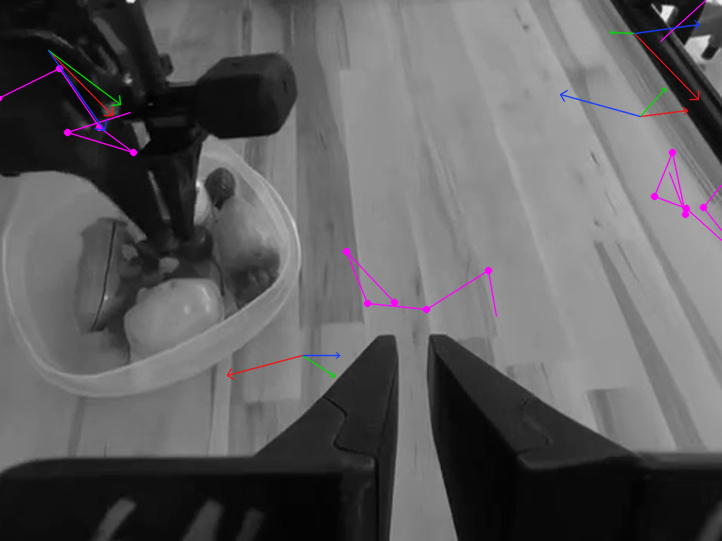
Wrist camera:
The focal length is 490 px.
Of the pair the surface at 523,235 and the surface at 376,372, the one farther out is the surface at 523,235.
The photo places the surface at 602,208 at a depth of 0.387 m.
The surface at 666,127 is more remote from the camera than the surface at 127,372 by 0.181 m.
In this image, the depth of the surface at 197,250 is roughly 0.330 m.
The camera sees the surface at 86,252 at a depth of 0.327 m.
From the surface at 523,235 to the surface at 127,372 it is 0.285 m.
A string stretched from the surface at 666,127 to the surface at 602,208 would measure 0.134 m.
